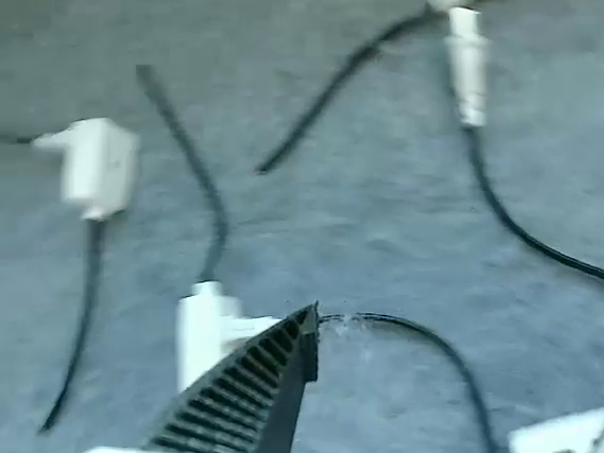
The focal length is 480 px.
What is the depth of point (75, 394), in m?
0.271
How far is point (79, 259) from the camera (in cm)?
29.1
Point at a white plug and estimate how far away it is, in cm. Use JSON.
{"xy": [100, 150], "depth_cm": 27.9}
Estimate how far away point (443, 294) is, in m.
0.226
